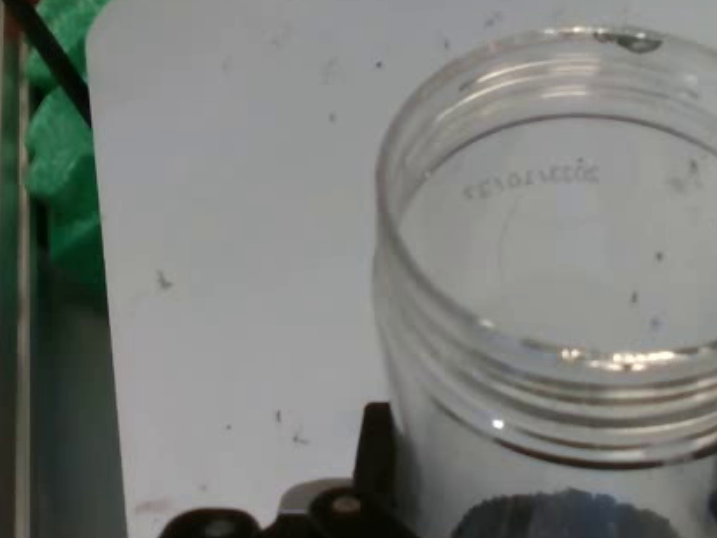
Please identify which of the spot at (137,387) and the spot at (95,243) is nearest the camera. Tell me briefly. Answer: The spot at (137,387) is nearer the lens.
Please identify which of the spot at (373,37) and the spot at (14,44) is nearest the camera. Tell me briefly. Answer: The spot at (373,37) is nearer the lens.
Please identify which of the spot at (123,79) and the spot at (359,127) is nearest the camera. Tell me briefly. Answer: The spot at (359,127) is nearer the lens.
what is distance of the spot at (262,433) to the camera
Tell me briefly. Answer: That's 18.1 inches.
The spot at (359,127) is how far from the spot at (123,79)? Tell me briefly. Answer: roughly 9.2 inches
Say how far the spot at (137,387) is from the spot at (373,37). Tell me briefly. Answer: I get 8.5 inches.
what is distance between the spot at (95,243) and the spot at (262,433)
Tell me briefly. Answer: Roughly 15.7 inches in a straight line.
